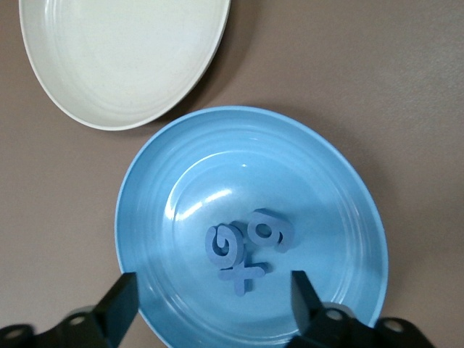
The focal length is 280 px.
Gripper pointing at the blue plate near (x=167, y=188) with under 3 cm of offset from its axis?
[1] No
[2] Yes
[1]
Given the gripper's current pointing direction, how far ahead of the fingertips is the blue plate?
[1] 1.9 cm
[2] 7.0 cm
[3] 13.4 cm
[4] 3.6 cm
[2]
